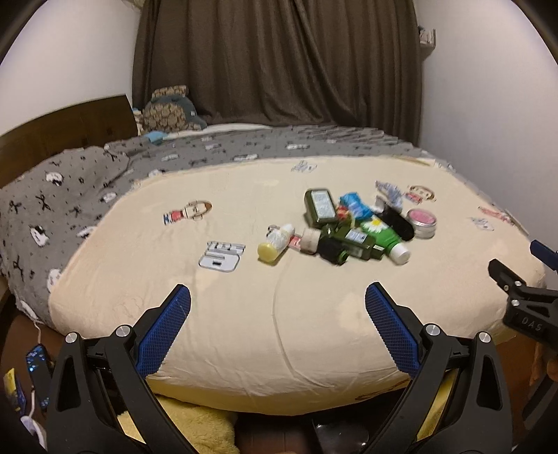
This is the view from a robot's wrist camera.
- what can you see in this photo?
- there's a bed with a cream sheet and a pile of small items on it, grey patterned fabric around it, dark curtains behind, and black gripper fingers with blue tips in front.
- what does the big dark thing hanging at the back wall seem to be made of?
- it seems to be made of fabric, like a heavy curtain.
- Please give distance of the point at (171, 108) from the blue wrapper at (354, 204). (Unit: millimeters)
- 1626 mm
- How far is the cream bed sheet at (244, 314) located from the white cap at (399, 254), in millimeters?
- 239 mm
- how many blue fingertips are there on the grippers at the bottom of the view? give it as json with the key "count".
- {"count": 4}
